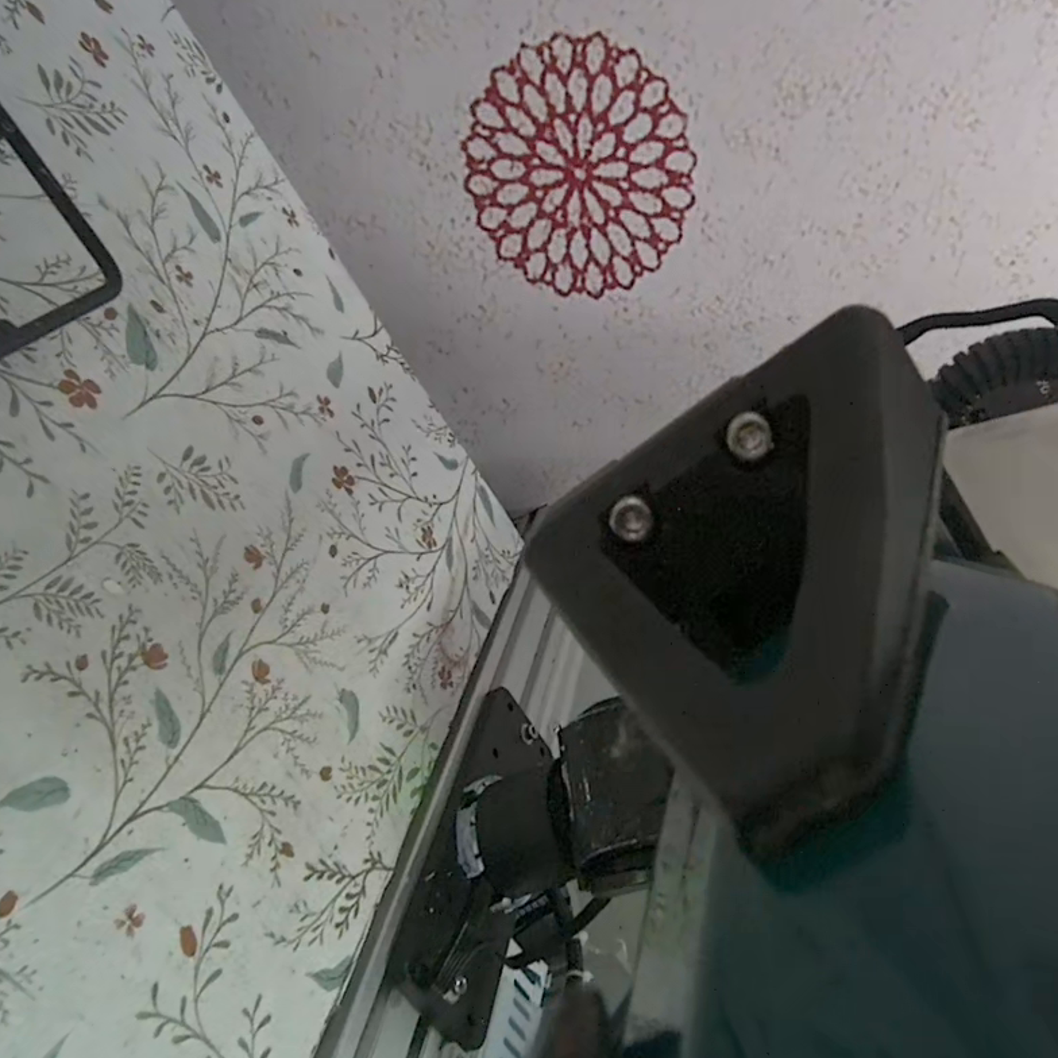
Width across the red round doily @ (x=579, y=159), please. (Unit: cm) roughly 16.4 centimeters
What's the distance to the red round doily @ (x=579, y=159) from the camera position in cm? roughly 64.6 centimeters
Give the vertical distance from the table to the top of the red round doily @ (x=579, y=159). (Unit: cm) roughly 22.3 centimeters
